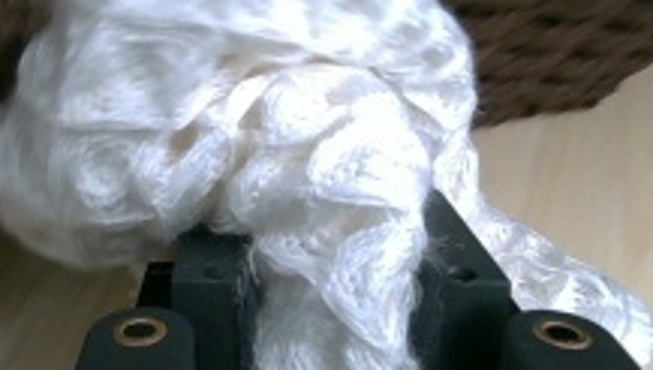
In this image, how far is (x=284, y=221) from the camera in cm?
7.6

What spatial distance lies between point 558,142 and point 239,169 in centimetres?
14.7

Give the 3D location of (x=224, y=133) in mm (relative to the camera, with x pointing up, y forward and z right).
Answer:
(6, 75, -12)

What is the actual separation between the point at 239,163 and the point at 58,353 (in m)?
0.08

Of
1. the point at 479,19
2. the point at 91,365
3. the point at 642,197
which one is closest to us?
the point at 91,365

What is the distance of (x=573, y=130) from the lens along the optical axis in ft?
0.67

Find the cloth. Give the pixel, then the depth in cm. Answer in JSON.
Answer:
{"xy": [218, 94], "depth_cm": 7.5}

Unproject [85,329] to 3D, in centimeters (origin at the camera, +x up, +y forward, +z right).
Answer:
(-3.2, 13.8, -5.3)

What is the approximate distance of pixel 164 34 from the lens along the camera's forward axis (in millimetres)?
72

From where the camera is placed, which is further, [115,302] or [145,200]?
[115,302]

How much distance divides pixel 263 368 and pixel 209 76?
0.03 metres

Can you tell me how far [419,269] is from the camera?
7.9 centimetres

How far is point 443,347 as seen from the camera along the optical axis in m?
0.08

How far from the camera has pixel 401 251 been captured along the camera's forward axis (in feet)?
0.24

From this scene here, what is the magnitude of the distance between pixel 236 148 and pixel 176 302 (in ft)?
0.06

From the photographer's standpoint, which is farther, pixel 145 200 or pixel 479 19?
pixel 479 19

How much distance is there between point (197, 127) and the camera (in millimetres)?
75

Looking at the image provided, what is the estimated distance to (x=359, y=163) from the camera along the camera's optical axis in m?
0.07
